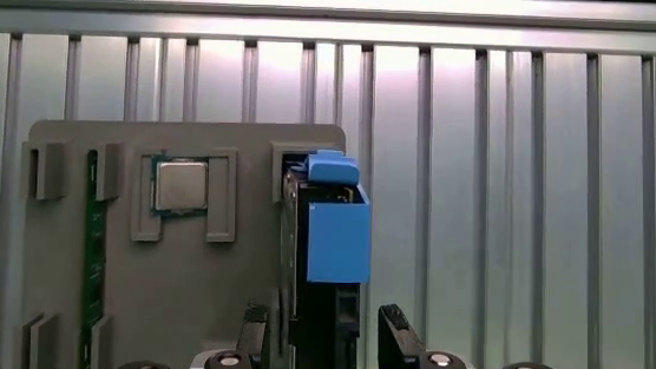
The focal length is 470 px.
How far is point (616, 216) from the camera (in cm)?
31.6
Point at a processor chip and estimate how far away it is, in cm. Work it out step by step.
Position in the image: (181, 185)
Opposite edges: (180, 211), (182, 160)
Apparent size = √((182 - 180)² + (211 - 160)²) = 51 px
True size ≈ 3.2 cm
Distance from the camera = focal length · true size / apparent size = 470 · 3.2 / 51 = 29.5 cm
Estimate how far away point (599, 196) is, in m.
0.315
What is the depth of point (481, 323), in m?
0.309
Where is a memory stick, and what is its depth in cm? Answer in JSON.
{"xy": [96, 231], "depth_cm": 28.2}
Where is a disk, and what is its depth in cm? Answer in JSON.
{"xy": [319, 301], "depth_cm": 15.6}
